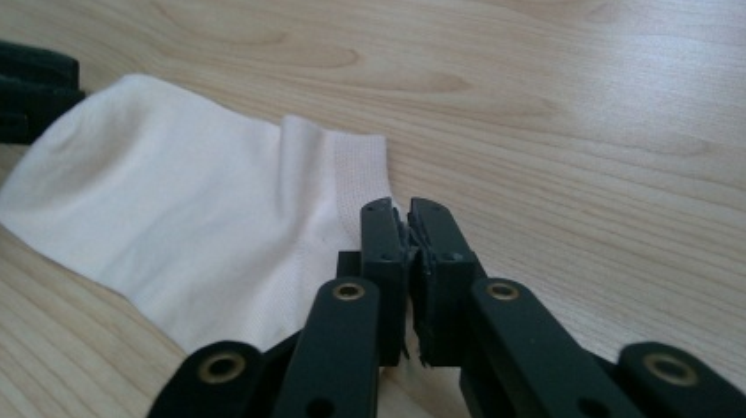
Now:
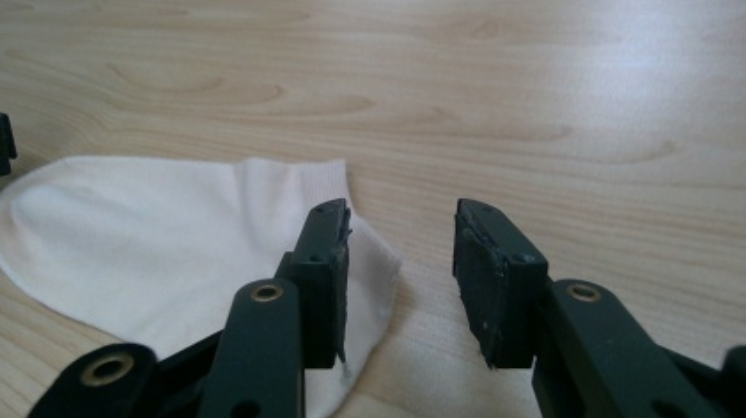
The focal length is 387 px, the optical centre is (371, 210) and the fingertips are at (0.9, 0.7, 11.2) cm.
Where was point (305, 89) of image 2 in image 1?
[384, 58]
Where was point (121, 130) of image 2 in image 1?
[167, 79]
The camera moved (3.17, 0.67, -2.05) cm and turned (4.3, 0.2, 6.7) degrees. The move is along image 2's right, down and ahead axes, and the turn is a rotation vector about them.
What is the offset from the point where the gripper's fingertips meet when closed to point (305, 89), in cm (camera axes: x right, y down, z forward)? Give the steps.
Match in image 1: (384, 58)
Lens distortion: small
With the camera's turn undone = (384, 58) rotated by (-4.3, -0.2, -6.7) degrees = (367, 90)
Parallax in x = 367 - 305 = 62 px
Pixels from centre = 367 - 371 = -4 px
Depth = (focal length * move right - pixels from centre * move ahead) / parallax = (387 * 3.17 - (-4) * (-2.05)) / 62 = (1226.79 - 8.2) / 62 = 1218.59 / 62 = 19.7 cm
Right of the camera = (x - centre x) * depth / focal length = (305 - 371) * 19.7 / 387 = -3.4 cm
Down from the camera = (y - centre y) * depth / focal length = (89 - 210) * 19.7 / 387 = -6.2 cm
Offset = (right, down, depth) - fingertips = (-3.4, -6.2, 19.7) - (0.9, 0.7, 11.2) = (-4.3, -6.9, 8.5) cm
Is that point where the fingertips would close? no
